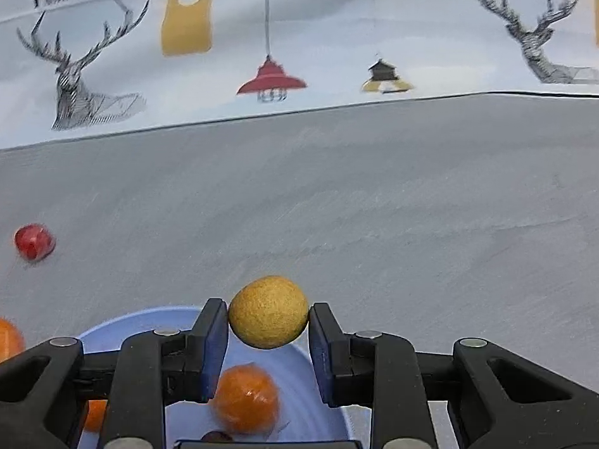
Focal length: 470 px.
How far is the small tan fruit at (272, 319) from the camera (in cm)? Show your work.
Real size ≈ 2.1 cm
Endpoints: (253, 281), (285, 344)
Size in pixels = √((285 − 253)² + (344 − 281)²) = 71 px
Depth = focal length × real size / size in pixels = 470 × 2.1 / 71 = 13.9 cm
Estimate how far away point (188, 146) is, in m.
0.48
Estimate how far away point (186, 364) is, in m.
0.10
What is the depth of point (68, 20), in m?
0.56
